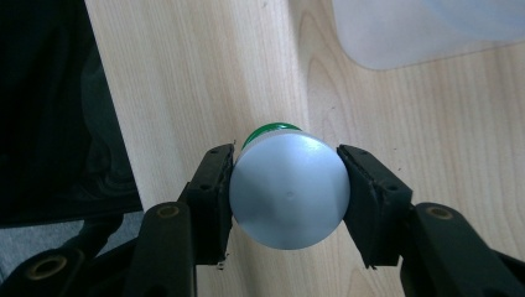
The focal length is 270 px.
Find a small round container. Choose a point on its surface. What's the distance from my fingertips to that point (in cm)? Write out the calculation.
Where the fingertips would meet: pixel (283, 164), depth ≈ 11.2 cm
Small round container: pixel (289, 189), depth ≈ 8.6 cm
Ahead = object depth - fingertip depth = 8.6 - 11.2 = -2.6 cm
Right of the fingertips ≈ 0.0 cm
Down from the fingertips ≈ 0.7 cm
Distance = sqrt(ahead^2 + right^2 + down^2) = sqrt((-2.6)^2 + 0.0^2 + 0.7^2) = 2.7 cm
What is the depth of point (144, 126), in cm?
17.7
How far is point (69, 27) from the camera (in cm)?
22.5
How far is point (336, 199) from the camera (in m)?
0.087
